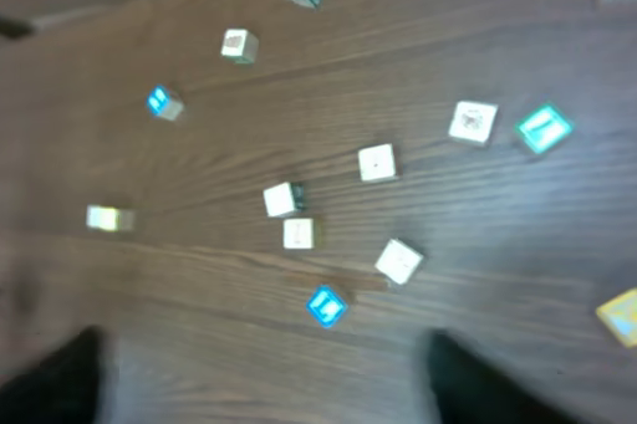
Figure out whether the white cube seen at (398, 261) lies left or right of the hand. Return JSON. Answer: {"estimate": "right"}
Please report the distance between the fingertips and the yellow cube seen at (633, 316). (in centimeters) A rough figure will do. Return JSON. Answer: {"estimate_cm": 31}
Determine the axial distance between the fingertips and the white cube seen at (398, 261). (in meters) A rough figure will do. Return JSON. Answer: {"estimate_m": 0.23}
